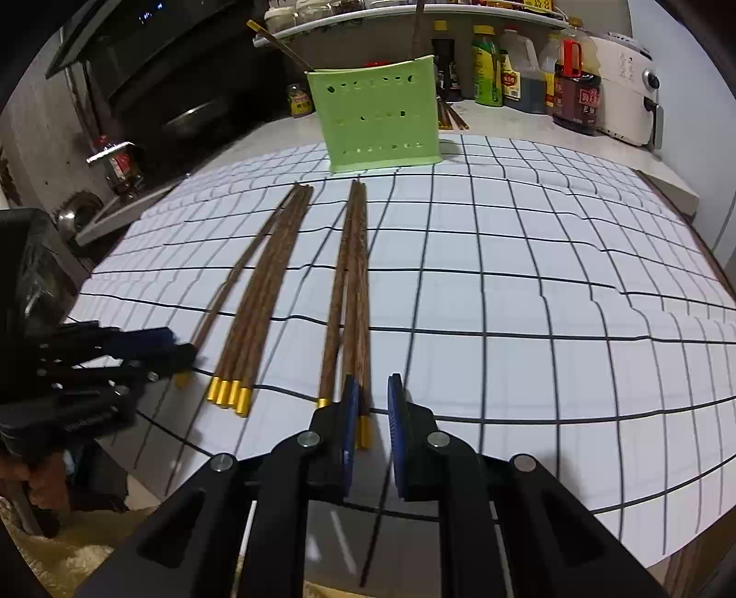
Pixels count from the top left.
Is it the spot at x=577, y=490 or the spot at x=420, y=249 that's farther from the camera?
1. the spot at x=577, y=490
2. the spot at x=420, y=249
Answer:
2. the spot at x=420, y=249
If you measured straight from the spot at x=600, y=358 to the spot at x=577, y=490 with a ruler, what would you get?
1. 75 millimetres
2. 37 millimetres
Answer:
1. 75 millimetres
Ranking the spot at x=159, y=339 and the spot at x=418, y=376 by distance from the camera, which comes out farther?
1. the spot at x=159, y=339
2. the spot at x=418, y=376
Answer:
1. the spot at x=159, y=339
